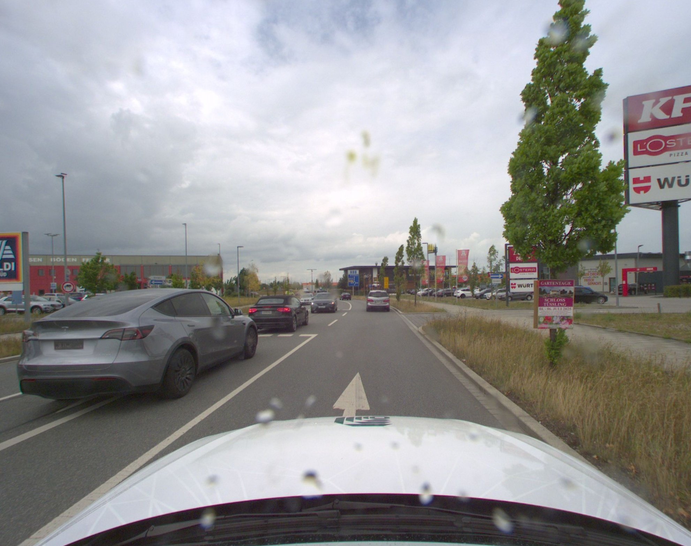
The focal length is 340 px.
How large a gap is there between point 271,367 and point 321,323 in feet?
30.6

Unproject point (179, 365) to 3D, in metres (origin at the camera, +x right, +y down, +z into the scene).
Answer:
(-2.43, 1.35, 4.99)

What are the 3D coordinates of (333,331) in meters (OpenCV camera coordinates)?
(-0.48, 2.27, 13.17)

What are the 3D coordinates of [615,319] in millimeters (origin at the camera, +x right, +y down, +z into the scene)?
(10550, 1821, 12772)

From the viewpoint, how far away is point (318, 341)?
1021 cm

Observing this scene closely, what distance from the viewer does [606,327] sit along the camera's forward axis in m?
10.6

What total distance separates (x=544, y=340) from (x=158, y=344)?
615 centimetres

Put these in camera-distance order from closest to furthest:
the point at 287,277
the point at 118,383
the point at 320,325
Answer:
the point at 118,383, the point at 320,325, the point at 287,277

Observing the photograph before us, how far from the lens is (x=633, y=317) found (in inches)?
533

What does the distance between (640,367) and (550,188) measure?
324cm

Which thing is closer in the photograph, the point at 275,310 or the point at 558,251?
the point at 558,251

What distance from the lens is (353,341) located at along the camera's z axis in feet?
33.4

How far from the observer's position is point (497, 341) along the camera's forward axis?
8199 millimetres

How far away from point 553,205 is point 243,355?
6.82 metres

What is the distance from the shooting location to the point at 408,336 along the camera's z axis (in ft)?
36.6

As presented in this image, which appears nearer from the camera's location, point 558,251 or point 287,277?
point 558,251

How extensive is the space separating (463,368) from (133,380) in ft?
16.9

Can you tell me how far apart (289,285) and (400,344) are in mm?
58195

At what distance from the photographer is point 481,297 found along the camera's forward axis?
49.3 meters

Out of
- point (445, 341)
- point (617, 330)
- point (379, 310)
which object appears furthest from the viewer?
point (379, 310)

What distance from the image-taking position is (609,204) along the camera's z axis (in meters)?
5.07

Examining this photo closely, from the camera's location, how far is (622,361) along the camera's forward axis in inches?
209

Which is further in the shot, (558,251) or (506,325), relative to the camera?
(506,325)
